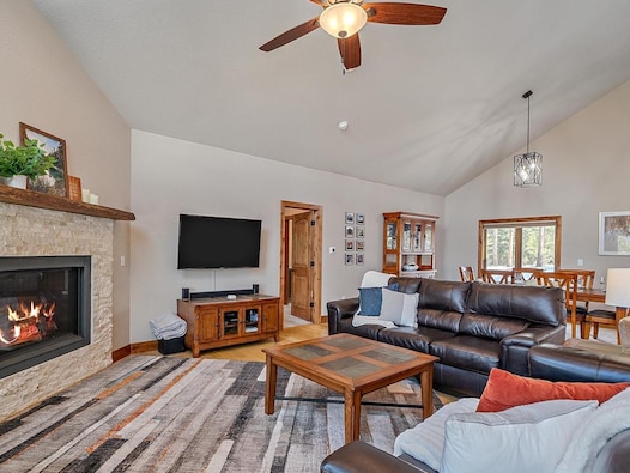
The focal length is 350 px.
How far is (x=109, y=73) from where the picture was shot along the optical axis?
3419 mm

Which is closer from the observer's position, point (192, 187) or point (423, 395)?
point (423, 395)

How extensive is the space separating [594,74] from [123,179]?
675 cm

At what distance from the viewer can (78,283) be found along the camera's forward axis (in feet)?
10.8

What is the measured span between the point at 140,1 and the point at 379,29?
2.10m

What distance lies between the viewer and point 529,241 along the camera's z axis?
7.25m

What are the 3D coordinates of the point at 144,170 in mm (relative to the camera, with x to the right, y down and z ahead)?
(-2049, -784, 4168)

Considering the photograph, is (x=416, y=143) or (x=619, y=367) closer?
(x=619, y=367)

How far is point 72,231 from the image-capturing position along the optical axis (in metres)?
3.05

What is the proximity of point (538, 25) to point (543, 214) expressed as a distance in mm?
4026

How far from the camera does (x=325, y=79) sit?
157 inches

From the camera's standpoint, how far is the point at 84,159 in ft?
11.1

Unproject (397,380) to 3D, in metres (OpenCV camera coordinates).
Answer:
(0.52, 0.93, 2.27)

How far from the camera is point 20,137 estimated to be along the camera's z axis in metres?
2.67

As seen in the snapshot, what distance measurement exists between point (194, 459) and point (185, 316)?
2.37 m

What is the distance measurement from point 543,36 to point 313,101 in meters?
2.66

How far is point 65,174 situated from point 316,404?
2.93 metres

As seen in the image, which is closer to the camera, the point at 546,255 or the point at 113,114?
the point at 113,114

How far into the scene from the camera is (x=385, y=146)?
567cm

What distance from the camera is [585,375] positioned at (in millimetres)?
1826

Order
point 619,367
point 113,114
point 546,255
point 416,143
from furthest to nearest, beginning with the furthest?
point 546,255 → point 416,143 → point 113,114 → point 619,367

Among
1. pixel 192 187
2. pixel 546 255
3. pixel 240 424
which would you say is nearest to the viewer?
pixel 240 424

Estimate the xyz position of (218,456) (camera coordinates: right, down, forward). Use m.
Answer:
(-0.57, 1.31, 2.01)
